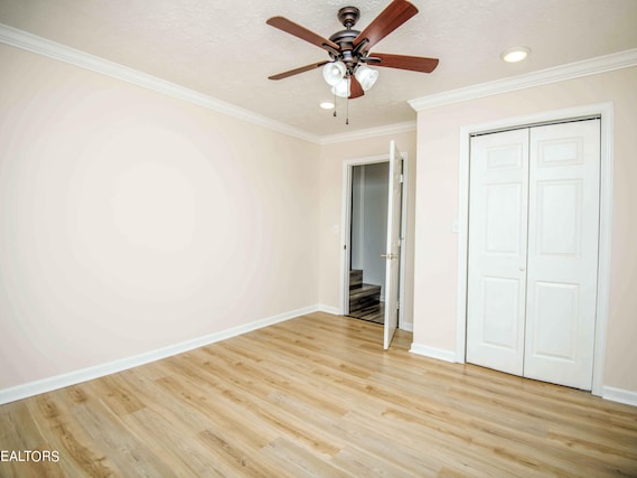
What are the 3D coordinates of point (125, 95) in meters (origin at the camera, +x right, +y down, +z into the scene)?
(-1.67, -1.24, 2.80)

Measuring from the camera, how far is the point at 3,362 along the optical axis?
225cm

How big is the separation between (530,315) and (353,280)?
3249 millimetres

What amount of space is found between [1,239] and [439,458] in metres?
3.15

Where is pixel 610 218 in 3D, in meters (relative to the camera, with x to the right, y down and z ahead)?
(2.20, -0.15, 2.45)

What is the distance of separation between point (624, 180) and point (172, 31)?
3.40 metres

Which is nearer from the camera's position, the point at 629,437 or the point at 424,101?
the point at 629,437

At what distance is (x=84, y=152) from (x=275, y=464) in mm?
2646

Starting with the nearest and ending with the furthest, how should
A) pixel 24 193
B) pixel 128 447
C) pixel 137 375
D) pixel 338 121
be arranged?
pixel 128 447
pixel 24 193
pixel 137 375
pixel 338 121

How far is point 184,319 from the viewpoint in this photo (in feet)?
10.8

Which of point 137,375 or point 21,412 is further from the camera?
point 137,375

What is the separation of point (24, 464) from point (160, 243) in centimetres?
179

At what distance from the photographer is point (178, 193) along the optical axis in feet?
10.4

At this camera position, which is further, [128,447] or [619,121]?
[619,121]

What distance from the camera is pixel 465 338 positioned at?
122 inches

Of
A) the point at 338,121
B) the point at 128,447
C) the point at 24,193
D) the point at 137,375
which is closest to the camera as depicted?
the point at 128,447

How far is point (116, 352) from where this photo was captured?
2813 mm

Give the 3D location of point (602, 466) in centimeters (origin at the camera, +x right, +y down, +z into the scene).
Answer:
(155, 124, 177)

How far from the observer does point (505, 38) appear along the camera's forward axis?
86.5 inches

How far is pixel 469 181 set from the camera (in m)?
3.07

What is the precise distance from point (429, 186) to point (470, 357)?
1700mm

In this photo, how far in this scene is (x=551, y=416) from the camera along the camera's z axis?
2.23m

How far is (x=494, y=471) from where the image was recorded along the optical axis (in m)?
1.71
